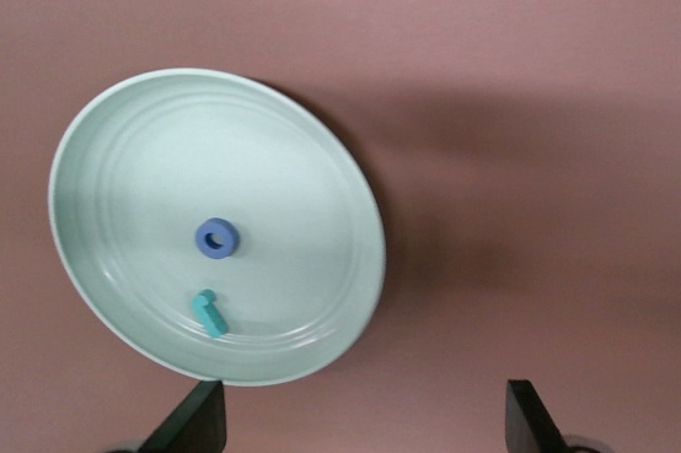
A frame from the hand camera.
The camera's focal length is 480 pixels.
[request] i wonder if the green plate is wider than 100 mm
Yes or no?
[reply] Yes.
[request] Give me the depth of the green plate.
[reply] Around 265 mm.
